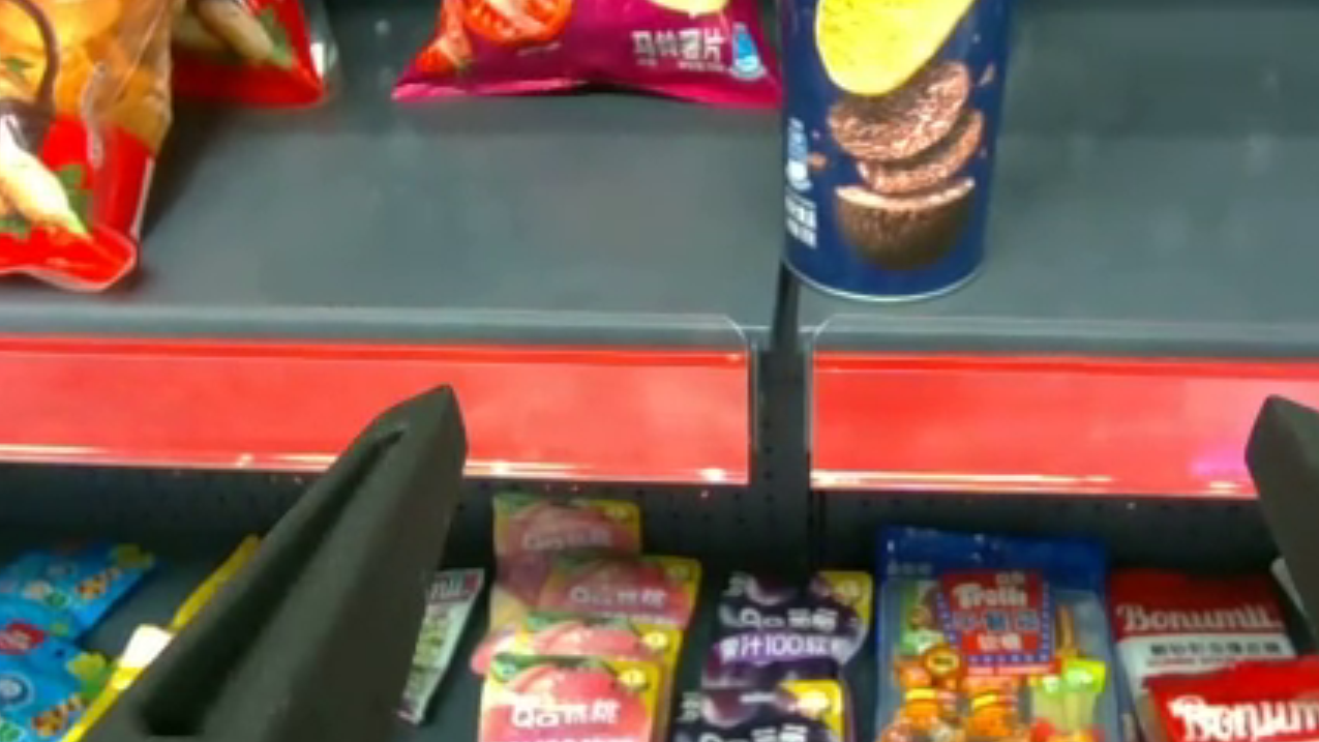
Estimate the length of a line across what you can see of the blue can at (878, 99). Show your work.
Actual span ~ 5.9 cm
Endpoints: (786, 99), (1000, 99)
Span in the image = 1000 - 786 = 214 px
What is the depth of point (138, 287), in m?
0.323
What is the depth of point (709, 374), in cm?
29.1
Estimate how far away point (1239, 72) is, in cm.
44.0
